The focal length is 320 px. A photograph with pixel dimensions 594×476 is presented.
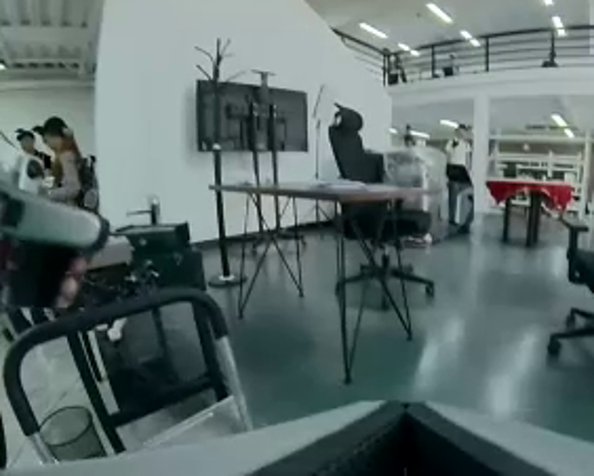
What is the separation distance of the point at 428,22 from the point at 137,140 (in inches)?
259.13

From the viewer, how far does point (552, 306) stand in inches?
57.71

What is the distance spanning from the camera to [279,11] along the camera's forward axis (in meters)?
3.37

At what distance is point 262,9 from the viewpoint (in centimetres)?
323.6

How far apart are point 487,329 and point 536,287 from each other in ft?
2.63

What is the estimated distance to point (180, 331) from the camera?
1602 mm

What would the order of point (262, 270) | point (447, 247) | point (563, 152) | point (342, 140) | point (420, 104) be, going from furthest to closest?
1. point (420, 104)
2. point (563, 152)
3. point (447, 247)
4. point (262, 270)
5. point (342, 140)

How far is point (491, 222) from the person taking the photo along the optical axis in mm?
4115

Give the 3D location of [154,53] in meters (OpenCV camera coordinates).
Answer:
(-1.335, -1.572, 2.682)

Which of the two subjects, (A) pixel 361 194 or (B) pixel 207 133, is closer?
(A) pixel 361 194

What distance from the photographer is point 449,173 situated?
3352 millimetres

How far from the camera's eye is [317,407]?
107.5 cm

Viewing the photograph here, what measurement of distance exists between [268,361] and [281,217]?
8.123 feet

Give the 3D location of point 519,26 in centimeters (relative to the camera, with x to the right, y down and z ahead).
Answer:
(430.7, -466.3, 486.4)

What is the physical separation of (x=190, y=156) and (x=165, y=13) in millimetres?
1319

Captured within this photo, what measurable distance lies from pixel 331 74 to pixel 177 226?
3576 millimetres

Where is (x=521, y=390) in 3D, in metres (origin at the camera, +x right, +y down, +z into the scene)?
(0.796, 0.594, 0.915)

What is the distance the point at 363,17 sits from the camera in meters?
6.77

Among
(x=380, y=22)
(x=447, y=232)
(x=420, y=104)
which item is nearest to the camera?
(x=447, y=232)

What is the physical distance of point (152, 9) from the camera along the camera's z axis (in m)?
2.54

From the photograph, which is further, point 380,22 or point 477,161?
point 380,22

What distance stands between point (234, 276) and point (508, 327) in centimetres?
192.8
